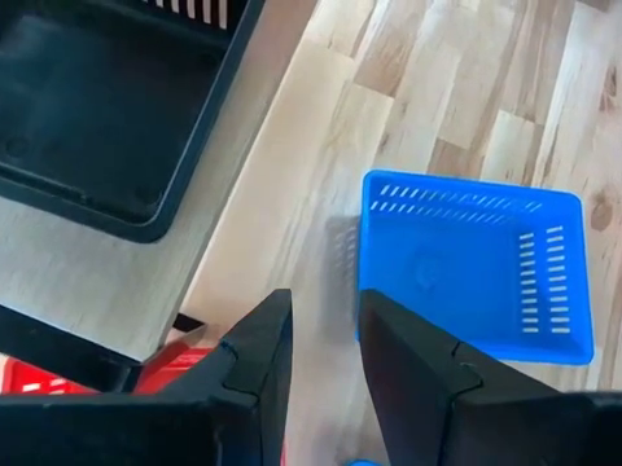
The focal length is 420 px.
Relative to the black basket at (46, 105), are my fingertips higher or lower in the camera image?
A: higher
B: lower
B
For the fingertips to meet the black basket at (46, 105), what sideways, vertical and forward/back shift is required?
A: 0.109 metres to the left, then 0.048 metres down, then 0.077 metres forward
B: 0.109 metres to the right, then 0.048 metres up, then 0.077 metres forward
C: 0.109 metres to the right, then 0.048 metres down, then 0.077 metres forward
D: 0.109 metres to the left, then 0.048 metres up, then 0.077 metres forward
D
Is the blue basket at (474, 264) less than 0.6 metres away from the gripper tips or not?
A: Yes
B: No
A
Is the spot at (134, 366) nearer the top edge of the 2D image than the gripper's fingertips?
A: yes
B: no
B
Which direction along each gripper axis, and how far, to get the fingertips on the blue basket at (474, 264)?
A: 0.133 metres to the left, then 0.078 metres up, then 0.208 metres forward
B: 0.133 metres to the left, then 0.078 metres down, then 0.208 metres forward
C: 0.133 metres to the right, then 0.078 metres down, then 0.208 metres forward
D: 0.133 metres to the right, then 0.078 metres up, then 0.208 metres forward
C
